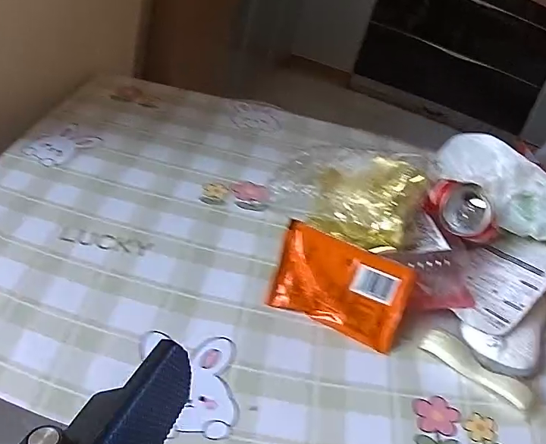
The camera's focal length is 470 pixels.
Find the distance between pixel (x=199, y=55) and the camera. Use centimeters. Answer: ~100.5 cm.
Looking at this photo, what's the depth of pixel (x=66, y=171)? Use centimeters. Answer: ~50.0 cm.
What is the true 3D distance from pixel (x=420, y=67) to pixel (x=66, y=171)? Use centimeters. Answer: ~195.2 cm.
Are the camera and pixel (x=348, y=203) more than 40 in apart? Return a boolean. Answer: False
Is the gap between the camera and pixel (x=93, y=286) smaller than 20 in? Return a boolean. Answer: True
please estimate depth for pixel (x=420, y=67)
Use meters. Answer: ~2.071 m.
